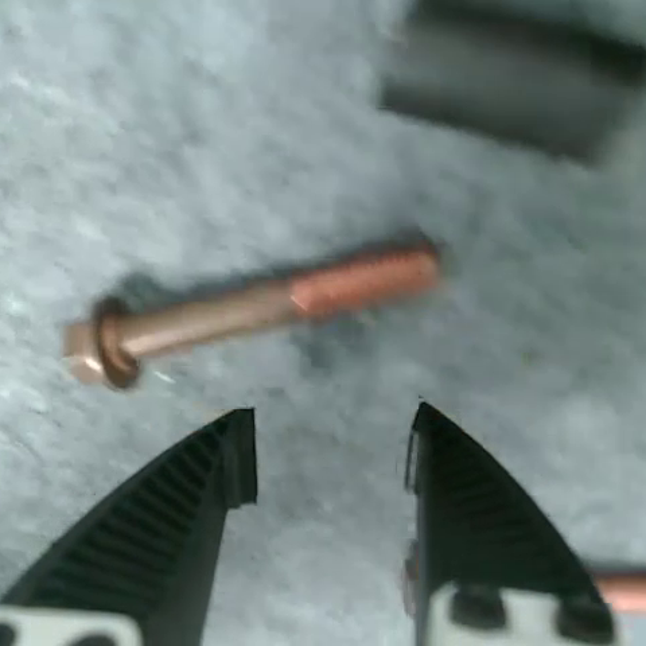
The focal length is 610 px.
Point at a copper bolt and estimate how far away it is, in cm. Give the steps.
Position in the image: (105, 346)
Edges: (66, 360), (414, 247)
Size in pixels = √((414 − 66)² + (360 − 247)²) = 366 px
Actual size ≈ 7.5 cm
Depth = focal length × actual size ÷ size in pixels = 610 × 7.5 ÷ 366 = 12.5 cm
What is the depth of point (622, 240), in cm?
10.9
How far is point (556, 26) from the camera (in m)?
0.09
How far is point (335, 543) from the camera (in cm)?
16.7
